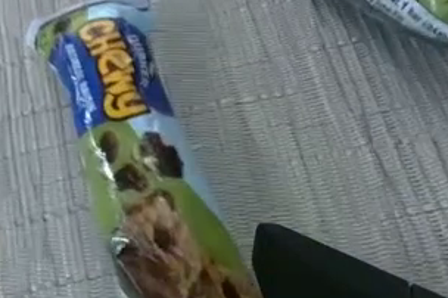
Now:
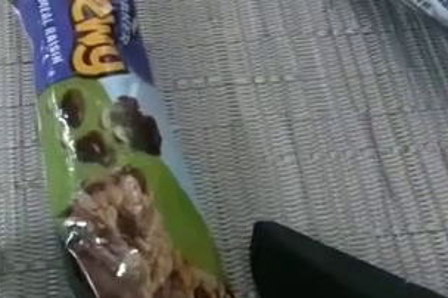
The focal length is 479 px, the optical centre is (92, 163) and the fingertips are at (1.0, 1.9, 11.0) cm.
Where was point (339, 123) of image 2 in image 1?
[338, 125]
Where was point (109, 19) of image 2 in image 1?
[130, 70]
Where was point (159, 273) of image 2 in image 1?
[191, 273]
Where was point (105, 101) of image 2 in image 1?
[134, 137]
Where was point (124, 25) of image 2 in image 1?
[143, 71]
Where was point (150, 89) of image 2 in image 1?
[170, 120]
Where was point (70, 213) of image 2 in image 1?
[115, 231]
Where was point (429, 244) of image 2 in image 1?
[427, 222]
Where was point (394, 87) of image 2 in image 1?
[384, 88]
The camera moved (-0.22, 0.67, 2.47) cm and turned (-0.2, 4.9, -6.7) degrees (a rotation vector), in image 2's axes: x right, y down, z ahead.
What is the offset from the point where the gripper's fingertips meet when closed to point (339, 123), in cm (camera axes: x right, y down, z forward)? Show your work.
Match in image 1: (338, 125)
Lens distortion: small
With the camera's turn undone = (338, 125) rotated by (0.2, -4.9, 6.7) degrees = (291, 150)
Parallax in x = 291 - 339 = -48 px
Pixels from centre = 291 - 92 = 199 px
Depth = (focal length × move right - pixels from centre × move ahead) / parallax = (479 × (-0.22) - 199 × 2.47) / (-48) = (-105.38 - 491.53) / (-48) = -596.91 / (-48) = 12.4 cm
Right of the camera = (x - centre x) × depth / focal length = (339 - 92) × 12.4 / 479 = 6.4 cm
Down from the camera = (y - centre y) × depth / focal length = (123 - 163) × 12.4 / 479 = -1.0 cm
From the fingertips = (right, down, depth) - fingertips = (6.4, -1.0, 12.4) - (1.0, 1.9, 11.0) = (5.4, -2.9, 1.4) cm
If I closed now, would that point be between the fingertips? no
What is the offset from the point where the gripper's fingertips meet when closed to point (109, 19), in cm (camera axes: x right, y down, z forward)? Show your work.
Match in image 1: (130, 70)
Lens distortion: small
With the camera's turn undone = (130, 70) rotated by (0.2, -4.9, 6.7) degrees = (100, 71)
Parallax in y = 71 - 19 = 52 px
Pixels from centre = 71 - 163 = -92 px
Depth = (focal length × move down - pixels from centre × move ahead) / parallax = (479 × 0.67 - (-92) × 2.47) / 52 = (320.93 - (-227.24)) / 52 = 548.17 / 52 = 10.5 cm
Right of the camera = (x - centre x) × depth / focal length = (109 - 92) × 10.5 / 479 = 0.4 cm
Down from the camera = (y - centre y) × depth / focal length = (19 - 163) × 10.5 / 479 = -3.2 cm
From the fingertips = (right, down, depth) - fingertips = (0.4, -3.2, 10.5) - (1.0, 1.9, 11.0) = (-0.6, -5.1, -0.5) cm
If I closed now, would that point be between the fingertips? no
